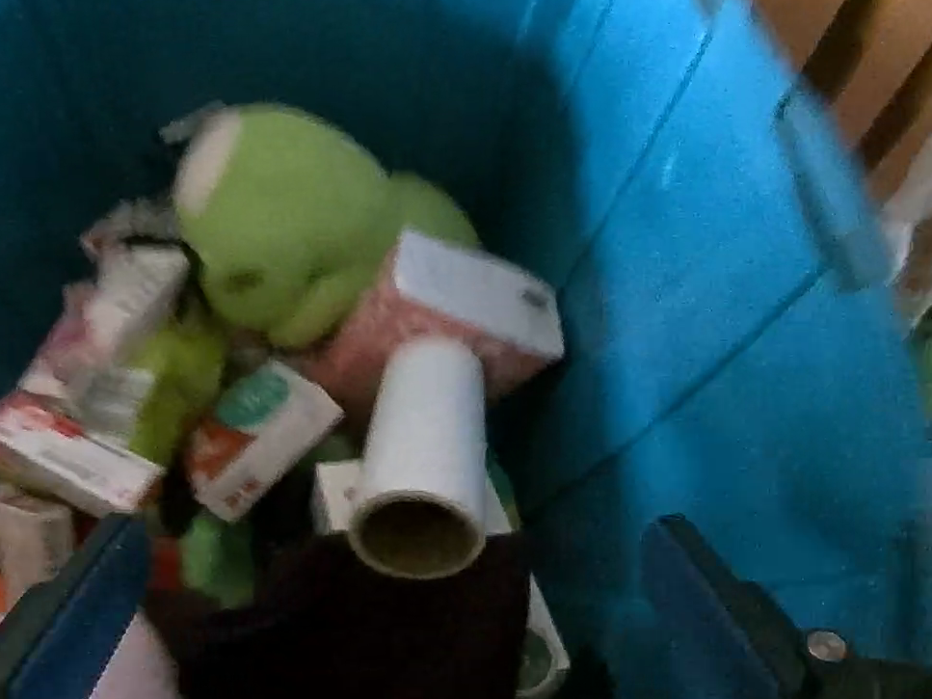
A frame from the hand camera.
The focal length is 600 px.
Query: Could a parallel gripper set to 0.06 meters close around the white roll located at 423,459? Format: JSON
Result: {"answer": true}
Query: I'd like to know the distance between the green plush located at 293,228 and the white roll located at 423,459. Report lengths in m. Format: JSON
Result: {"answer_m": 0.138}
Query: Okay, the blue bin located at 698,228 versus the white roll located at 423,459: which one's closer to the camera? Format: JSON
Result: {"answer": "blue bin"}
